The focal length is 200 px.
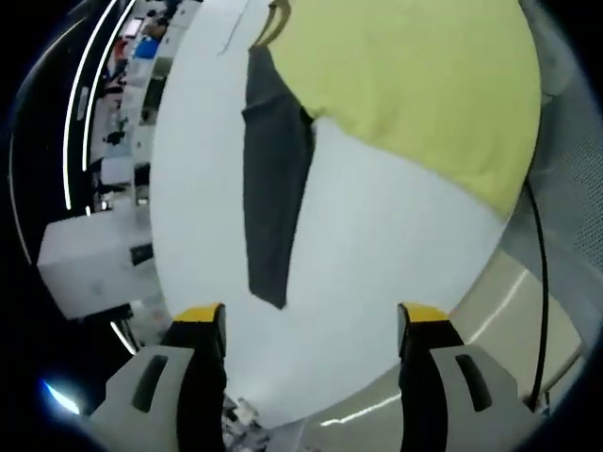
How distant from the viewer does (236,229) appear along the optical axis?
13.55 inches

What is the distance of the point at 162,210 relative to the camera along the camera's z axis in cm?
65.9

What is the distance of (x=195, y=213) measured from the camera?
44.6 cm

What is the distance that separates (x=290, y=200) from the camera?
0.853 feet

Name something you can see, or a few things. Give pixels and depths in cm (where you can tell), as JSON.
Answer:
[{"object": "black cable", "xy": [545, 282]}, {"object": "white table", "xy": [377, 264], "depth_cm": 20.8}, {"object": "long dark grey strip", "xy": [273, 179], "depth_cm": 27.1}, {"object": "yellow garment", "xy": [415, 85], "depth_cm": 14.6}]

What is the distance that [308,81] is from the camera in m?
0.210

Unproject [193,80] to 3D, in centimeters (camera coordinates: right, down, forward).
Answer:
(-34.2, -41.4, 40.4)

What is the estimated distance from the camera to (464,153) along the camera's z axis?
136 mm

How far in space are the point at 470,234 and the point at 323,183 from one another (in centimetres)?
17.1

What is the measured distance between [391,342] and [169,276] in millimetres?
999

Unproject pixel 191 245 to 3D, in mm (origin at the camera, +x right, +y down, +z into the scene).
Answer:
(-338, 70, 499)

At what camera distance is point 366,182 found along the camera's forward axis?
0.657 ft

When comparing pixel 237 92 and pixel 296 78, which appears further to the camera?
pixel 237 92

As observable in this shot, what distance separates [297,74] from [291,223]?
208 millimetres

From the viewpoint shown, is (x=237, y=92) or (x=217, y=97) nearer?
(x=237, y=92)

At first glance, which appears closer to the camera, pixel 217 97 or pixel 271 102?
pixel 271 102

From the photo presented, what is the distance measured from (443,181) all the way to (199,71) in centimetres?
63.1

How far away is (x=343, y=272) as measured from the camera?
23.4cm
